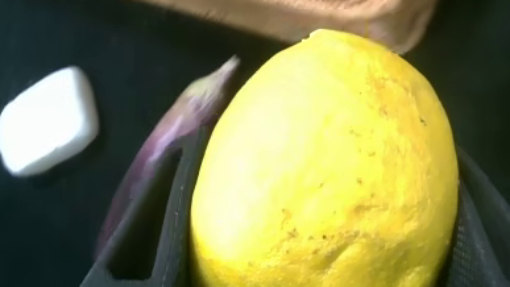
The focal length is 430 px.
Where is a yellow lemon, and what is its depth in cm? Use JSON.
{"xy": [319, 194], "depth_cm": 9.1}
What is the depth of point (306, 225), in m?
0.090
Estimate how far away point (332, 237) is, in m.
0.090
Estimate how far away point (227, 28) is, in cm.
29.7
